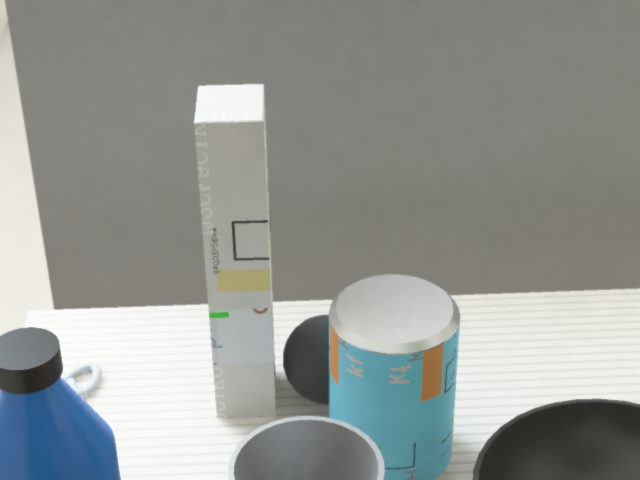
<question>Which of the two, the box located at 237,247 or the surface at 361,249, is further from the camera?
(A) the box located at 237,247
(B) the surface at 361,249</question>
<answer>(B) the surface at 361,249</answer>
<question>Is the gap between the camera and the can located at 397,370 smaller than 100 cm?
(A) No
(B) Yes</question>
<answer>(B) Yes</answer>
<question>At what distance from the camera does the surface at 385,368 appear?
(A) 134 cm
(B) 67 cm
(C) 33 cm
(D) 17 cm</question>
<answer>(B) 67 cm</answer>
<question>how far away is the surface at 578,83 from the camera in this shot
(A) 95 cm
(B) 137 cm
(C) 199 cm
(D) 65 cm</question>
<answer>(A) 95 cm</answer>
<question>distance camera the surface at 386,424
(A) 20 cm
(B) 69 cm
(C) 46 cm
(D) 30 cm</question>
<answer>(B) 69 cm</answer>
<question>How much distance separates the camera from the surface at 80,226?
(A) 99 cm
(B) 60 cm</question>
<answer>(A) 99 cm</answer>
<question>What's the depth to the surface at 348,410?
(A) 70 cm
(B) 125 cm</question>
<answer>(A) 70 cm</answer>
